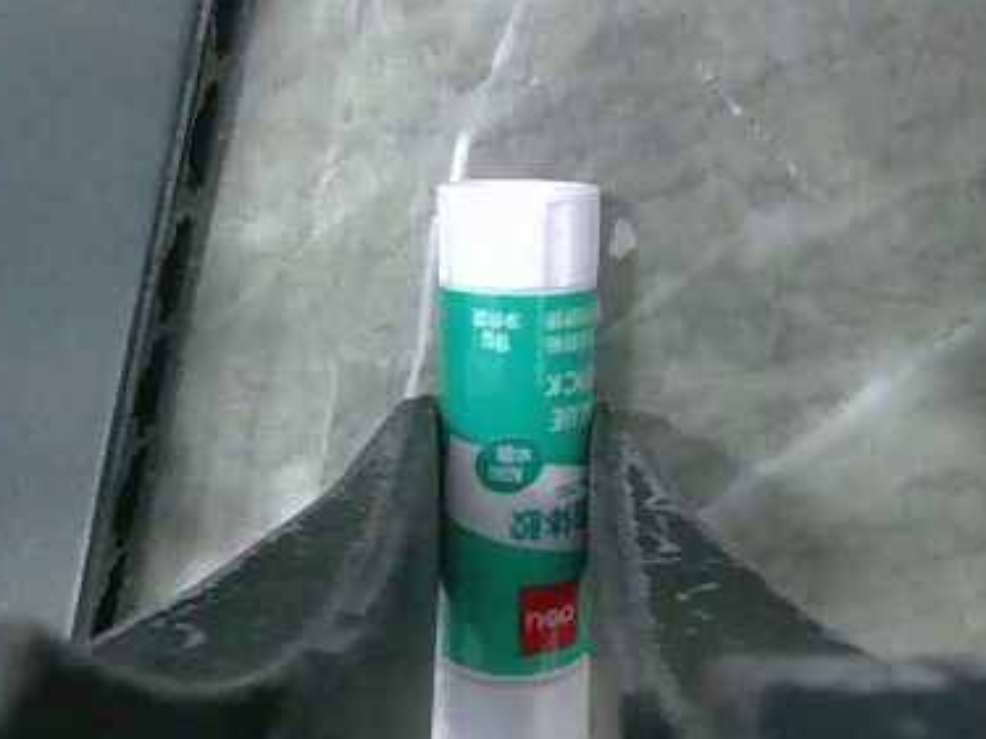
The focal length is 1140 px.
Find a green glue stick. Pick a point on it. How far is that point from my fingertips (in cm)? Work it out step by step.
Where the fingertips would meet: pixel (526, 427), depth ≈ 14.9 cm
Green glue stick: pixel (516, 227), depth ≈ 13.0 cm
Forward = object depth - fingertip depth = 13.0 - 14.9 = -1.9 cm
Right of the fingertips ≈ 0.0 cm
Down from the fingertips ≈ -2.5 cm
Distance = √(forward² + right² + down²) = √((-1.9)² + 0.0² + (-2.5)²) = 3.1 cm
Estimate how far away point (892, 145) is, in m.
0.150
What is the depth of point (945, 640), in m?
0.161
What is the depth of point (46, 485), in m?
0.129
